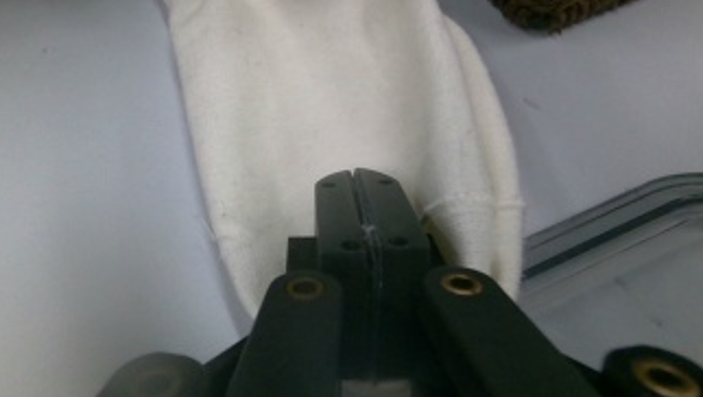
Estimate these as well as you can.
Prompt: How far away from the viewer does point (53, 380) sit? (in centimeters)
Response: about 10 centimeters

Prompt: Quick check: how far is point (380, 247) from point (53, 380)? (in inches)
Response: about 3 inches

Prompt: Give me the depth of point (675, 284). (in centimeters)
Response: about 11 centimeters

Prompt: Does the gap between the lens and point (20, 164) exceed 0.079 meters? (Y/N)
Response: Y

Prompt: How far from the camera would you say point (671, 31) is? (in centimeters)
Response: about 14 centimeters

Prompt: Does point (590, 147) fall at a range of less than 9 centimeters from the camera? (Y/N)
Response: N

